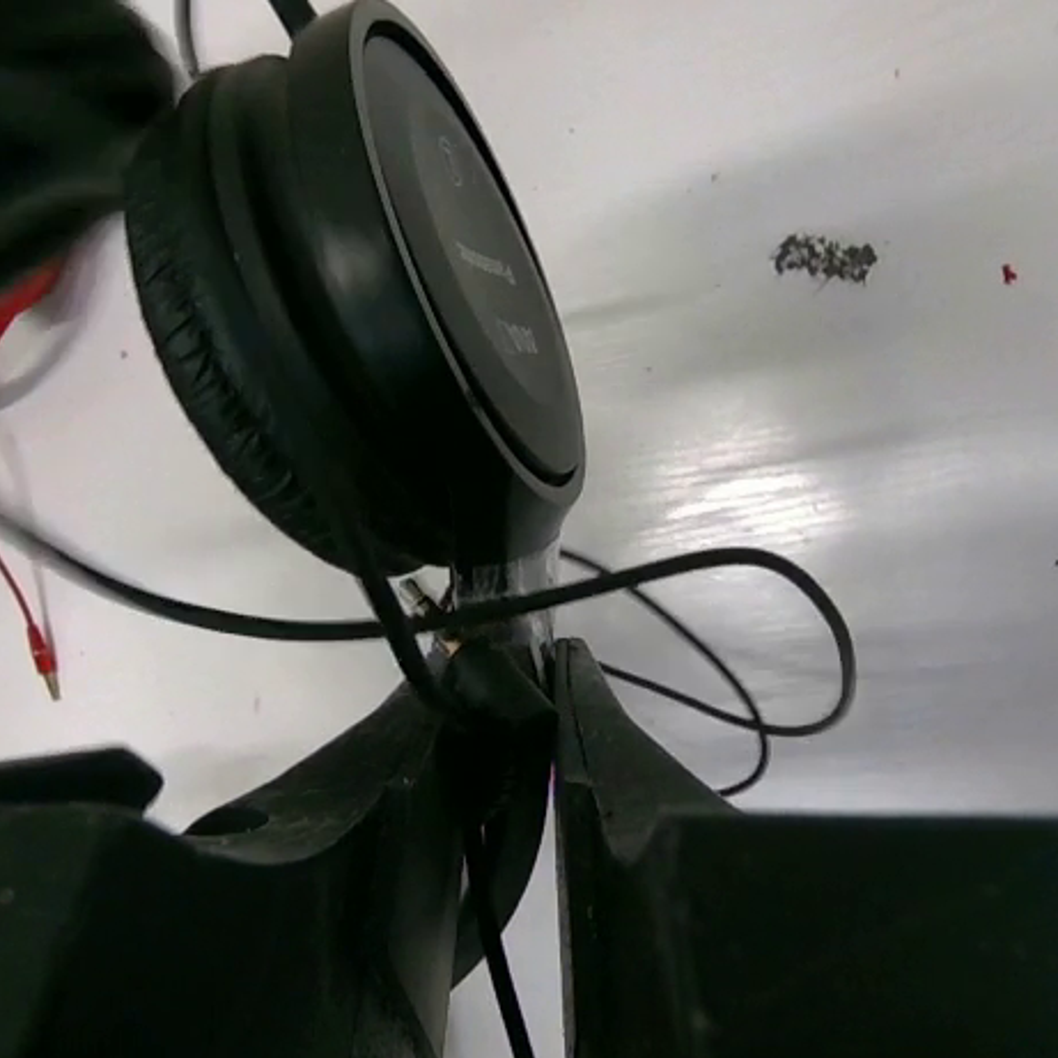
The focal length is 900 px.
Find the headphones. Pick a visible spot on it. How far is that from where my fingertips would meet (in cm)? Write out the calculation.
Where the fingertips would meet: pixel (512, 660), depth ≈ 14.9 cm
Headphones: pixel (352, 320), depth ≈ 10.1 cm
Forward = object depth − fingertip depth = 10.1 − 14.9 = -4.8 cm
Right of the fingertips ≈ -1.6 cm
Down from the fingertips ≈ -4.4 cm
Distance = √(forward² + right² + down²) = √((-4.8)² + (-1.6)² + (-4.4)²) = 6.7 cm
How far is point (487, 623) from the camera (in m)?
0.122
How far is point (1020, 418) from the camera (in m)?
0.240
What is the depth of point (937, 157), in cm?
24.4
